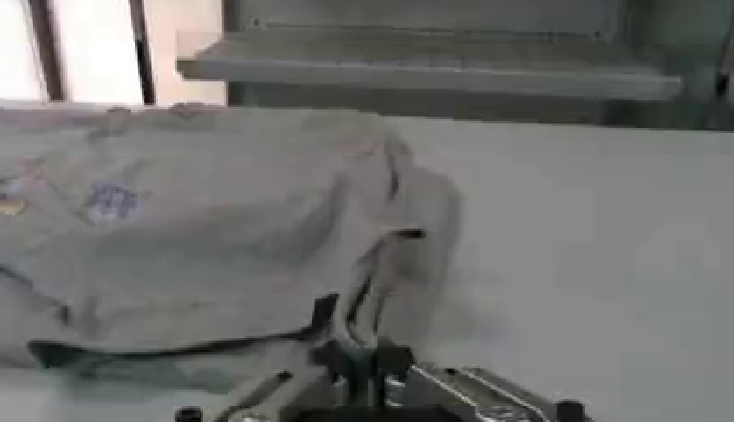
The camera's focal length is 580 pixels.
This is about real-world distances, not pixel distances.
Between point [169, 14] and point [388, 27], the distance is 0.58 metres.
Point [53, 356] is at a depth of 0.22 metres.
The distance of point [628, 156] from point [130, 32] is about 1.62 metres.
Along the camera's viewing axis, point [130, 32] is 1.71 metres out.
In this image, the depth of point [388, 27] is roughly 1.38 metres.
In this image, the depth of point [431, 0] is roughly 1.36 metres.
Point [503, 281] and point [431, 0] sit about 1.19 metres from each other.
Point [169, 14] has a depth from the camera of 1.49 metres.
